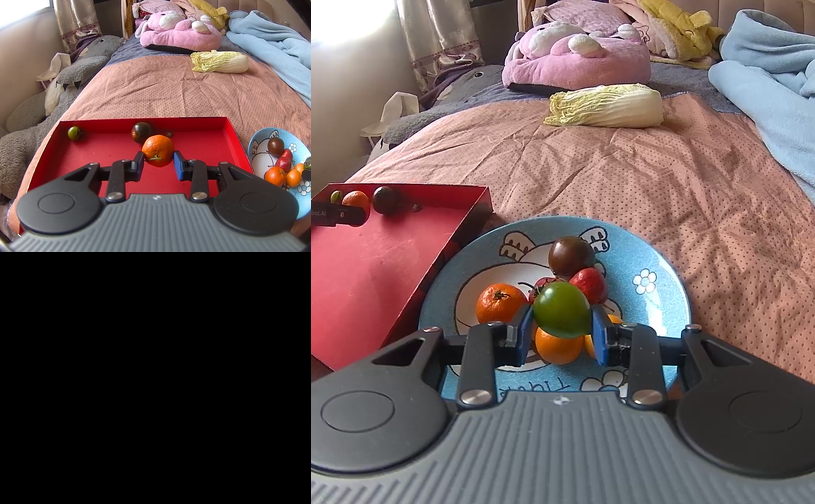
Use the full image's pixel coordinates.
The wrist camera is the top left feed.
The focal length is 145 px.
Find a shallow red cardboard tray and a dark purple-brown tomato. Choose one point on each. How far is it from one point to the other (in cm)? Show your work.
Shallow red cardboard tray: pixel (204, 143), depth ~ 24.6 cm
Dark purple-brown tomato: pixel (141, 132), depth ~ 22.9 cm
Offset in the image plane ~ 11.1 cm
Depth offset = 24.6 - 22.9 = 1.7 cm
Distance = sqrt(offset in the image plane**2 + depth offset**2) = sqrt(11.1**2 + 1.7**2) = 11.2 cm
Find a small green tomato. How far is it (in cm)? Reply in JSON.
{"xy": [74, 133], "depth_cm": 23.8}
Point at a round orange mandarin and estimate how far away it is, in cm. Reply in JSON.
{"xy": [158, 150], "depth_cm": 15.1}
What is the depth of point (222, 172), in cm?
8.4
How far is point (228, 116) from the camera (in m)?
0.292
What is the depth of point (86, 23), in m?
1.035
